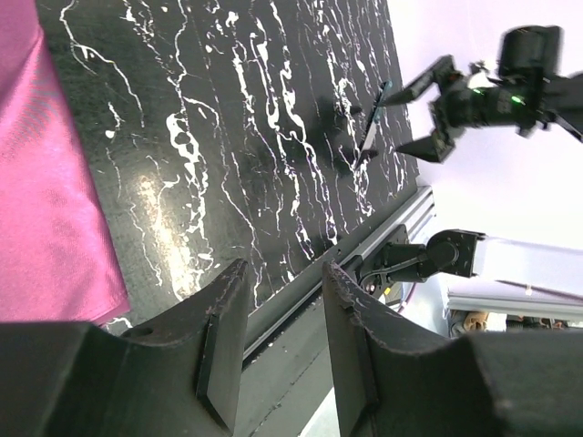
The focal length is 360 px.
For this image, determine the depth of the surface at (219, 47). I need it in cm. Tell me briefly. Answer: Seen from the camera, the surface at (219, 47) lies at a depth of 34.4 cm.
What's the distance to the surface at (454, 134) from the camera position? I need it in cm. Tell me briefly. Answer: The distance from the camera to the surface at (454, 134) is 56.0 cm.
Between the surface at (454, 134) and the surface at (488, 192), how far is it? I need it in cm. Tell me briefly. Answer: A string stretched from the surface at (488, 192) to the surface at (454, 134) would measure 27.8 cm.
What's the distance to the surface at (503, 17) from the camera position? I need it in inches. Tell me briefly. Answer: The distance between the lens and the surface at (503, 17) is 24.9 in.
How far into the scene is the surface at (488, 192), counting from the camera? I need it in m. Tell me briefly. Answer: Measured from the camera, the surface at (488, 192) is 0.766 m away.
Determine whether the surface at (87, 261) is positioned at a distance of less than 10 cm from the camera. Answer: No
